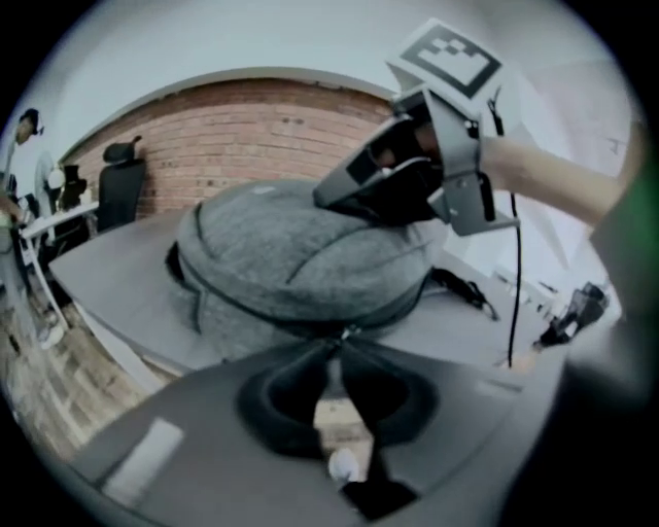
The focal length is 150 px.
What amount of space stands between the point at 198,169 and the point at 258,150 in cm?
38.6

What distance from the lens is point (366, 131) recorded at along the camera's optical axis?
0.637m

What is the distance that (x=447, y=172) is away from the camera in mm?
72

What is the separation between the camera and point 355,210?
146 mm

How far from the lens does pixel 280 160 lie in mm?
677

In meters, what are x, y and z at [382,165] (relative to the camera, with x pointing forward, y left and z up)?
(0.100, -0.038, 0.073)

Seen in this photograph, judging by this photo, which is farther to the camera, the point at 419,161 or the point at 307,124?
the point at 307,124

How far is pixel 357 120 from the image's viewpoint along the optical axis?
612mm

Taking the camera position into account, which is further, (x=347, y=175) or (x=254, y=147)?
(x=254, y=147)

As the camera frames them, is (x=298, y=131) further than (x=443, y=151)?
Yes

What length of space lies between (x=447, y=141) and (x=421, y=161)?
2.8 centimetres

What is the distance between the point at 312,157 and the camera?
2.254 feet

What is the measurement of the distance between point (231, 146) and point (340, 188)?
2.981 ft

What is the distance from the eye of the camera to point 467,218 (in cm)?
9.3

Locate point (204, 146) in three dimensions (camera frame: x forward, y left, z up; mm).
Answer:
(586, 697, 646)

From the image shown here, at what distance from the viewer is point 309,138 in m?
0.642

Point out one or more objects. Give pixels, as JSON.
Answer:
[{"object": "dark zipper track", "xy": [257, 311]}]

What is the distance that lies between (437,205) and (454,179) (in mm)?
25
